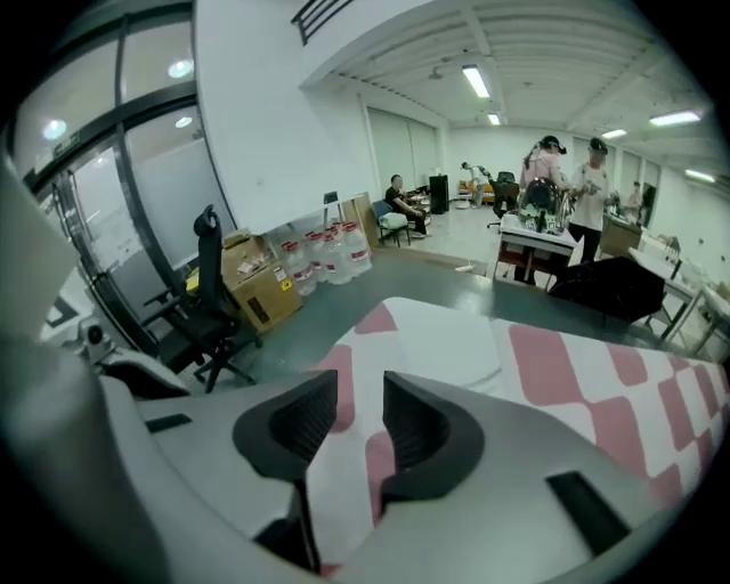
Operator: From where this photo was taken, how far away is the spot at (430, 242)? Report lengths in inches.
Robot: Its depth is about 119.6 in.
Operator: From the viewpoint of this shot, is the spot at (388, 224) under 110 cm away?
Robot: no
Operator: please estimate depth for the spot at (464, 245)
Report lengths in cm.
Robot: It's about 271.1 cm away.
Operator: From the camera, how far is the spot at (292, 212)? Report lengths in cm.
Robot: The depth is 200.5 cm.
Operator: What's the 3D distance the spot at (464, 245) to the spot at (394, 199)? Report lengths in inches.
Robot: approx 59.9 in
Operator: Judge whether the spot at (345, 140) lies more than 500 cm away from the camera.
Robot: no
